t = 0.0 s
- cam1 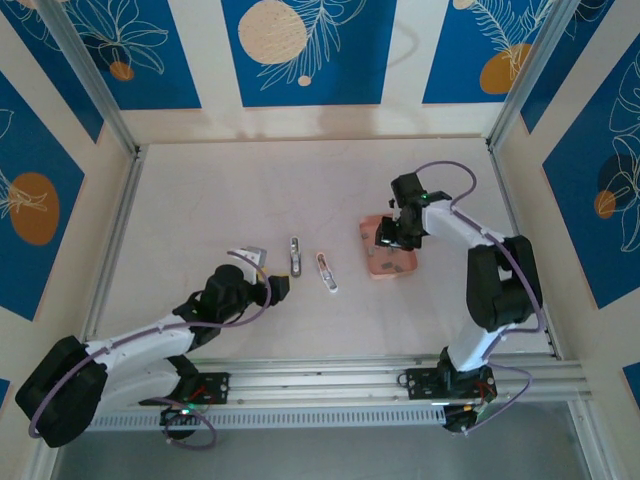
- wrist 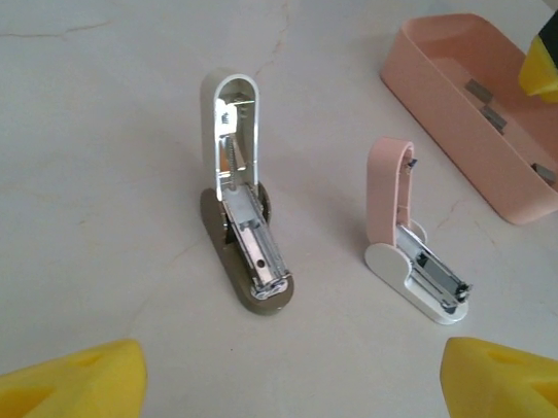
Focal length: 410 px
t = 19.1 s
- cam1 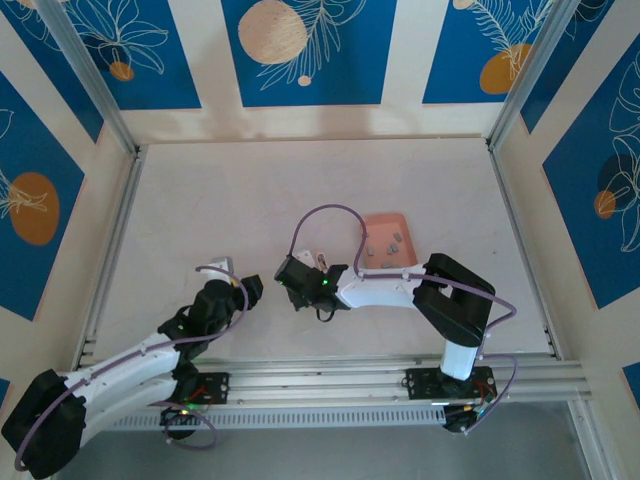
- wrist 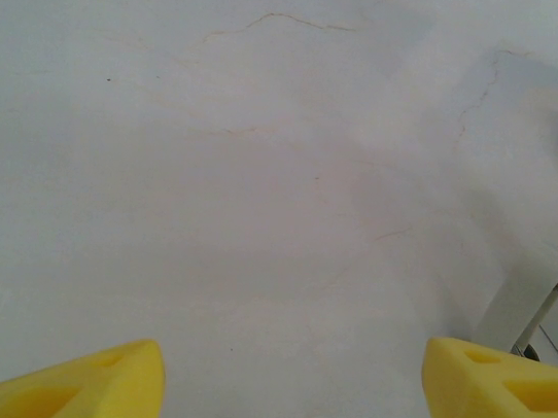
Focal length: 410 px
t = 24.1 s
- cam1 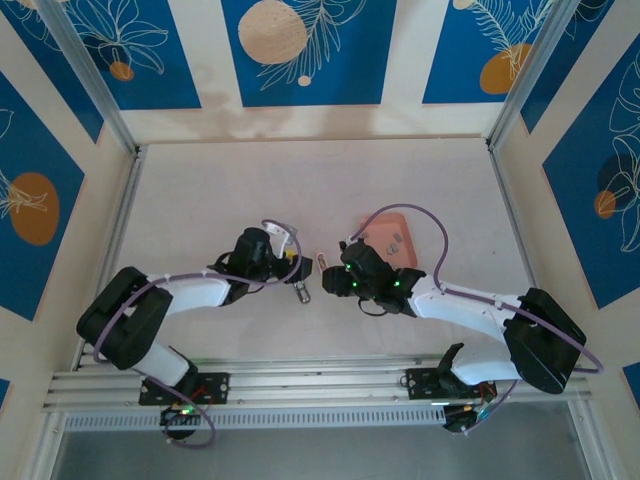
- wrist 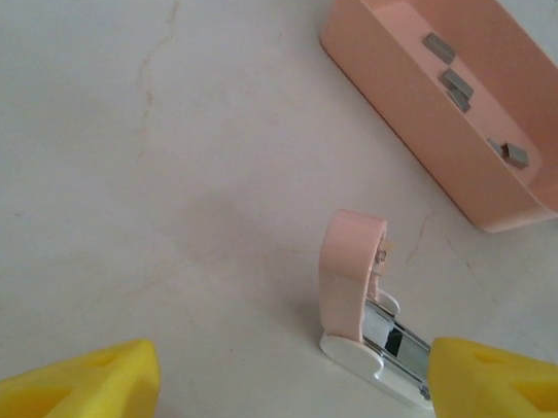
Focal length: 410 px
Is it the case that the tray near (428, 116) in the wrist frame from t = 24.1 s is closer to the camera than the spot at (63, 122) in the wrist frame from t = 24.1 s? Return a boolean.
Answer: false
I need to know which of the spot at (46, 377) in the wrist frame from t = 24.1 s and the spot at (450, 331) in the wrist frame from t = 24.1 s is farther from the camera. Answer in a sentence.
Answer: The more distant is the spot at (450, 331) in the wrist frame from t = 24.1 s.
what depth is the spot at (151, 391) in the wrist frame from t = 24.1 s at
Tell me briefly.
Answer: Around 0.092 m.
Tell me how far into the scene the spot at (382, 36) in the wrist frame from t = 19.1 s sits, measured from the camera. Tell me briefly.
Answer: 0.310 m or so.
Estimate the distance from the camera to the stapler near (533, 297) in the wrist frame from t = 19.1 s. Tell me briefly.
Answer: 0.156 m, roughly.
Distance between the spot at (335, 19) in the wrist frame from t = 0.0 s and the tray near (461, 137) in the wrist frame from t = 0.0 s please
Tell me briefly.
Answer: Just about 0.163 m.
